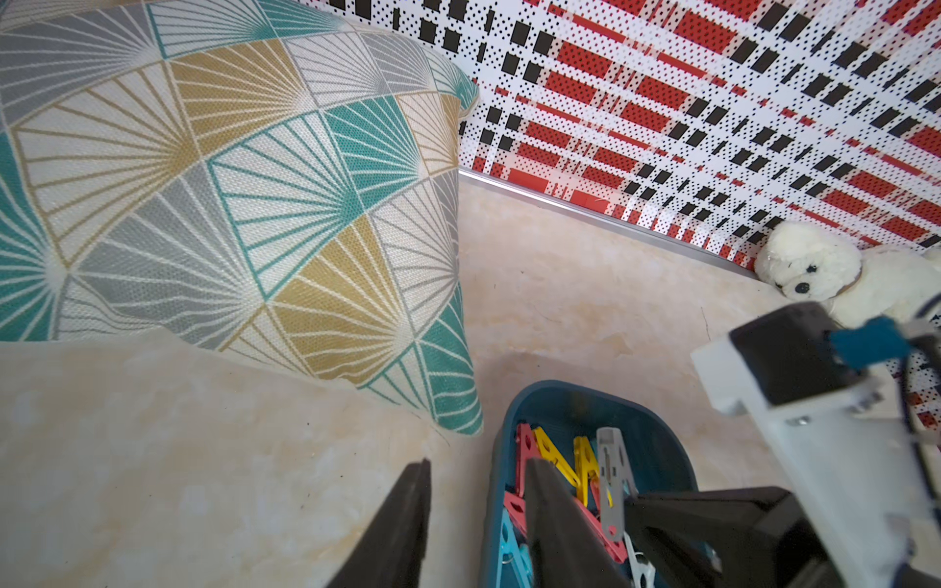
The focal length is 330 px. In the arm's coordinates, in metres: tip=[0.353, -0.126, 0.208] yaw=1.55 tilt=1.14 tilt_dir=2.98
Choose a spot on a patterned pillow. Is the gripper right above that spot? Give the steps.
Patterned pillow: at (230, 143)
Going straight down, the gripper lands at: (395, 527)
Error right in the picture ≈ -0.128 m
Error up in the picture ≈ 0.149 m
Picture right, in the arm's axes = (cos(yaw), sin(yaw)) = (cos(1.55), sin(1.55)) = (0.021, 1.000)
Picture up, in the arm's axes = (-sin(yaw), cos(yaw)) = (-1.000, 0.021)
Move = error right × picture right + error up × picture up = -0.128 × (0.021, 1.000) + 0.149 × (-1.000, 0.021) = (-0.152, -0.125) m
Goal = tip + move = (0.353, -0.126) + (-0.152, -0.125) = (0.201, -0.251) m
Length of the move = √((-0.152)² + (-0.125)²) = 0.197 m
Lined up (within 0.02 m)? 0.197 ≥ 0.02, so no
